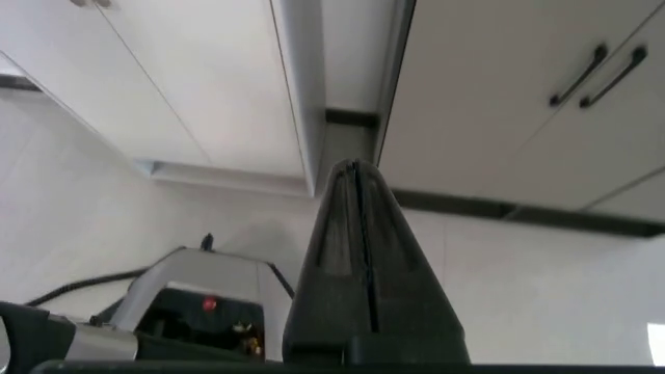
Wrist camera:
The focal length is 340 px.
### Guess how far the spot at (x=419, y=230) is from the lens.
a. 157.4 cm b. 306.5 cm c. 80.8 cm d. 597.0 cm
c. 80.8 cm

